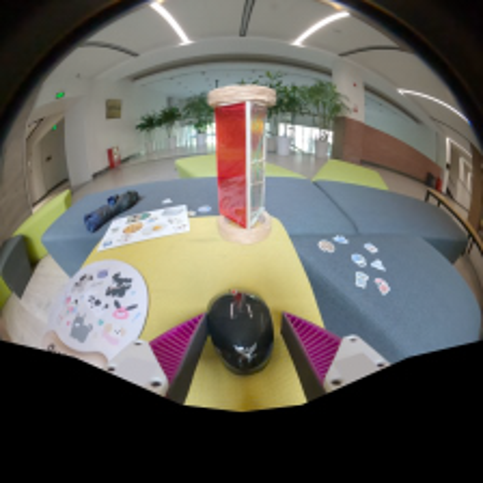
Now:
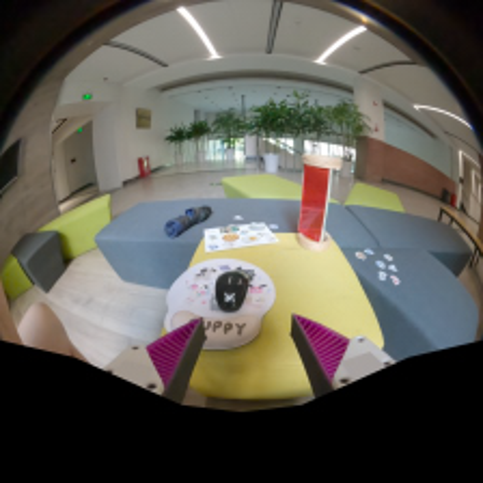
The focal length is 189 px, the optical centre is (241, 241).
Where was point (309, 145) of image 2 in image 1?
[283, 127]
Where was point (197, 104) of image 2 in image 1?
[169, 91]
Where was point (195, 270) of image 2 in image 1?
[76, 278]
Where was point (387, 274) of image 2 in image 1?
[368, 277]
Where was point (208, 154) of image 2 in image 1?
[179, 140]
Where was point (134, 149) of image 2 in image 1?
[104, 141]
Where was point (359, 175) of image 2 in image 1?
[336, 156]
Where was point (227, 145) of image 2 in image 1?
[198, 130]
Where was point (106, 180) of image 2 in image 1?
[77, 174]
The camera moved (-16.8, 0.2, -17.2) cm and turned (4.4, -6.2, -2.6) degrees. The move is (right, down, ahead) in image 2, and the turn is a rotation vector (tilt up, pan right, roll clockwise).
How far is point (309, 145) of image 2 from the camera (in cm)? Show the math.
Same point in image 1: (283, 127)
Lens distortion: too large to triangulate
Depth by eye ≈ 429.8 cm
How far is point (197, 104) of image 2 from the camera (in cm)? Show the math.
Same point in image 1: (169, 91)
Lens distortion: too large to triangulate
Depth by eye ≈ 556.9 cm
